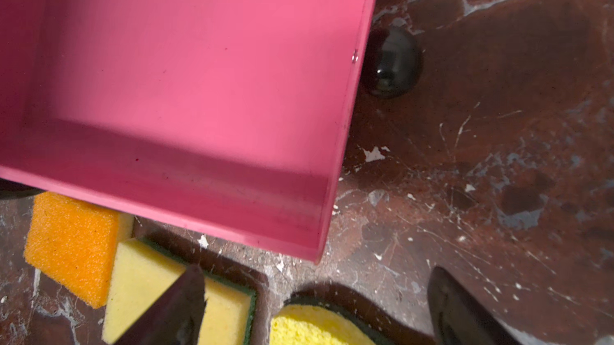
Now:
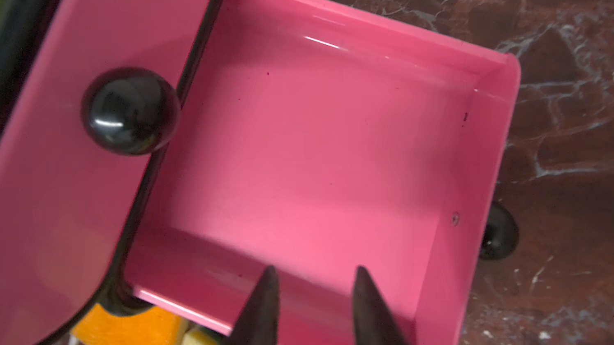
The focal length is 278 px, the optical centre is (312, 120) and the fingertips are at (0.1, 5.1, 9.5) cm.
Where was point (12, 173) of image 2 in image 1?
out of view
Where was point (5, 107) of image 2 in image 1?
out of view
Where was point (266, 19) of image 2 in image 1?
out of view
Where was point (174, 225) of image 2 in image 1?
[59, 116]
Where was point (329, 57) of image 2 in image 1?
out of view
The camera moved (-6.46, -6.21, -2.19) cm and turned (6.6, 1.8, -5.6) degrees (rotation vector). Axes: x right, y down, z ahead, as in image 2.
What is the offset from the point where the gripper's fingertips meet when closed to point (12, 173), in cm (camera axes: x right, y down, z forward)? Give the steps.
Match in image 1: out of view, so can't triangulate
Depth ≈ 8.0 cm
Right of the camera = (x - centre x) · depth / focal length = (12 - 312) · 8.0 / 278 = -8.6 cm
Down from the camera = (y - centre y) · depth / focal length = (173 - 120) · 8.0 / 278 = 1.5 cm
From the fingertips = (right, down, depth) - fingertips = (-8.6, 1.5, 8.0) - (0.1, 5.1, 9.5) = (-8.7, -3.6, -1.5) cm
Between the fingers? no
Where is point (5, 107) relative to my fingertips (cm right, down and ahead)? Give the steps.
Match in image 1: out of view, so can't triangulate
Depth ≈ 7.8 cm
Right of the camera = (x - centre x) · depth / focal length = (5 - 312) · 7.8 / 278 = -8.6 cm
Down from the camera = (y - centre y) · depth / focal length = (107 - 120) · 7.8 / 278 = -0.4 cm
From the fingertips = (right, down, depth) - fingertips = (-8.6, -0.4, 7.8) - (0.1, 5.1, 9.5) = (-8.7, -5.5, -1.7) cm
Between the fingers? no
